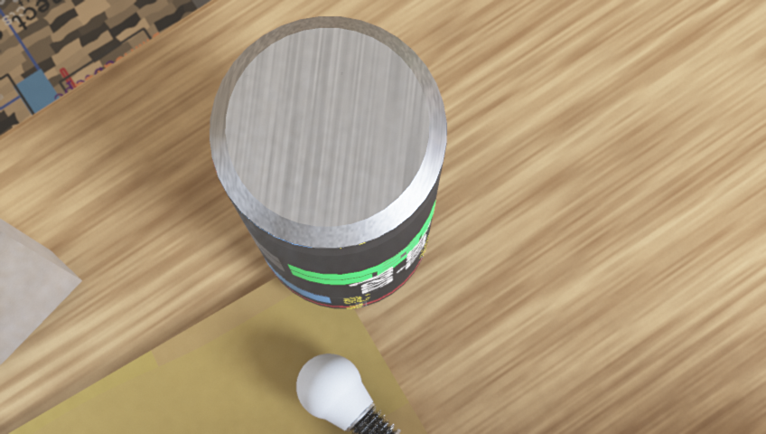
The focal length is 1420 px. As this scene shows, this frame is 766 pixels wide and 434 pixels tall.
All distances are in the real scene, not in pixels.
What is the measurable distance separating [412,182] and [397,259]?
0.190 feet

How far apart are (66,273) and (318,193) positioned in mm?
139

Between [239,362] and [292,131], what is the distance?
0.467ft

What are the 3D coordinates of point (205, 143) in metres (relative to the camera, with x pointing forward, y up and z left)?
(0.453, 0.023, 0.056)

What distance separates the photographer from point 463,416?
0.438 metres

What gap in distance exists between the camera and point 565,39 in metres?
0.458

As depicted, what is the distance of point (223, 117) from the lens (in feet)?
1.030

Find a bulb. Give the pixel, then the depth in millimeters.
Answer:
(339, 395), 418 millimeters

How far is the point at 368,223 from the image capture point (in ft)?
1.018

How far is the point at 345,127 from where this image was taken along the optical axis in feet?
1.027

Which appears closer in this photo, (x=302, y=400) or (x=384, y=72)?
(x=384, y=72)

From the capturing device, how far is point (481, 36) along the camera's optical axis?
0.459 metres

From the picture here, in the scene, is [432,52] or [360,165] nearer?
[360,165]

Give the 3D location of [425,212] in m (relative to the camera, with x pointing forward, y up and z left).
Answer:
(0.336, 0.001, -0.010)

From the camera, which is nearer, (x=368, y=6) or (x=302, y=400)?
(x=302, y=400)

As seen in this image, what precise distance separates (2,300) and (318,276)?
93 millimetres

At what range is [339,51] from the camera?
31.6cm

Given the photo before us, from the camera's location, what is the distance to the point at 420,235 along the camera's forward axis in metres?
0.368
